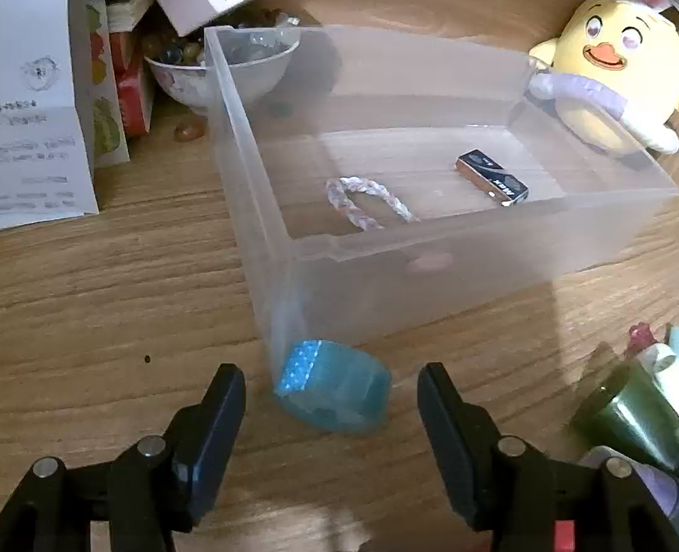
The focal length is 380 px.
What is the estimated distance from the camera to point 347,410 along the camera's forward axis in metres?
0.110

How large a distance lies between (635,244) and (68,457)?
0.386 metres

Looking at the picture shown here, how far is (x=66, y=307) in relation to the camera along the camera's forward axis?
0.146 meters

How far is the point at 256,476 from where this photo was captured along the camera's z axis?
12.2 cm

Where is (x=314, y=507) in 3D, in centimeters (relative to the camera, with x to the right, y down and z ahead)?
(-0.9, 8.2, 11.9)

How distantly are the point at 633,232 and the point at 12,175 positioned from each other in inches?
14.67

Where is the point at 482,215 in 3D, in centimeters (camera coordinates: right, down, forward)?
(4.2, -1.8, 10.7)

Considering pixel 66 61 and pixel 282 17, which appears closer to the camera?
pixel 66 61

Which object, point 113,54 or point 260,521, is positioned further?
point 113,54

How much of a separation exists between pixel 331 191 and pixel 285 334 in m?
0.119

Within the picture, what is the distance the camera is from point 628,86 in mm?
244

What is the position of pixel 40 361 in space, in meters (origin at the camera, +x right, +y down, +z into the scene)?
(-0.132, 0.038, 0.127)

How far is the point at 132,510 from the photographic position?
2.11 inches

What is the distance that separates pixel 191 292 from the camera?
0.533ft

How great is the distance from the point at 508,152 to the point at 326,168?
0.159m

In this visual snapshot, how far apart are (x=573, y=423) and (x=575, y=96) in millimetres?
231

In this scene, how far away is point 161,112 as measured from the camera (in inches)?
9.49

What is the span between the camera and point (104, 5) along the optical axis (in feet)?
0.424

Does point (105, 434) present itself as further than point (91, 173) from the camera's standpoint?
No

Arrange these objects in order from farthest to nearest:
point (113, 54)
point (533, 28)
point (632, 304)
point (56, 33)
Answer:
point (533, 28) → point (632, 304) → point (113, 54) → point (56, 33)

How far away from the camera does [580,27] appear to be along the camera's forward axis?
0.892ft

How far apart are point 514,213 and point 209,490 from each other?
0.114 metres

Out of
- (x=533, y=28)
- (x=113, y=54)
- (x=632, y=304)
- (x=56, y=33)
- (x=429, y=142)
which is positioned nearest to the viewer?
(x=56, y=33)
